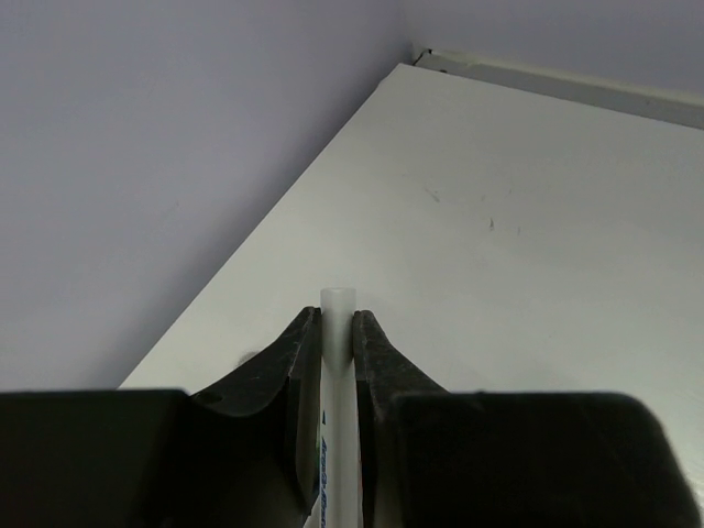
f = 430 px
What depth would a depth sensor at the camera report for point (134, 342)? Answer in a sentence. The distance from the camera to point (134, 342) is 36 cm.
how far between point (134, 342) and point (248, 341)
Answer in a sentence. The vector from point (134, 342) to point (248, 341) has a length of 11 cm.
point (455, 244) or point (309, 338) nearer to camera
Answer in a sentence. Between point (455, 244) and point (309, 338), the one that comes first in depth is point (309, 338).
17 cm — is point (622, 130) closer than that to the camera? Answer yes or no. No
How big is the depth gap between point (248, 341) and point (43, 231)? Answer in a sentence. How much farther point (248, 341) is than point (43, 231) from the camera: 5 cm.
Would you say point (431, 97) lies more than 70 cm from where the camera is? Answer yes or no. No
